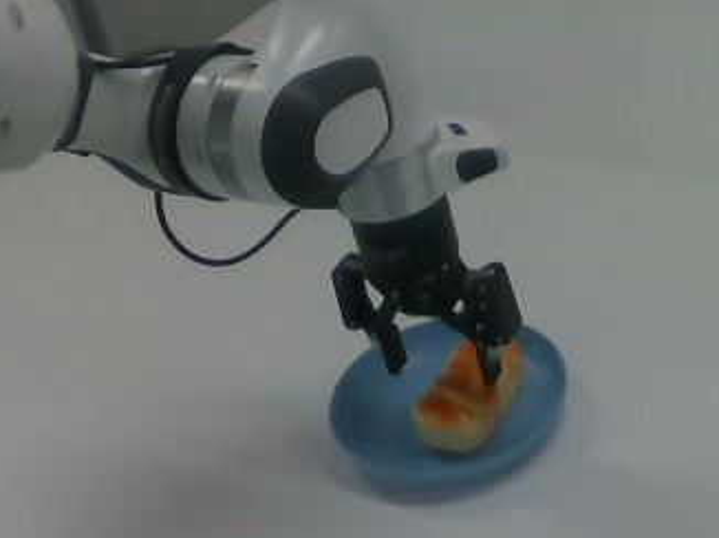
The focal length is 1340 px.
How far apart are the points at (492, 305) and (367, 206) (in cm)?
12.5
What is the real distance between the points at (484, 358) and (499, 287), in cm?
6.6
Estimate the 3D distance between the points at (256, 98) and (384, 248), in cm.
18.4
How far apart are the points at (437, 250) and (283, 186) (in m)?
0.174
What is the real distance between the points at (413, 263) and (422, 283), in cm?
3.9
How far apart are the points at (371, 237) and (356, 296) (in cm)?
10.3
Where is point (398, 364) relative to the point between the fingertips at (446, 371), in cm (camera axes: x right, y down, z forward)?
-4.1, -0.4, 1.4
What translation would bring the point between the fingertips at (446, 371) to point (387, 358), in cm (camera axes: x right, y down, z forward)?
-4.8, -1.0, 0.2
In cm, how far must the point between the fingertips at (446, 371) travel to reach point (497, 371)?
5.3
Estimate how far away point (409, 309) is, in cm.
103.6
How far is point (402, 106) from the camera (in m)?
0.923
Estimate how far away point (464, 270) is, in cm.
101.1
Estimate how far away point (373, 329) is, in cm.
106.3
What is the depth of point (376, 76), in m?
0.883
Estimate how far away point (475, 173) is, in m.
0.972
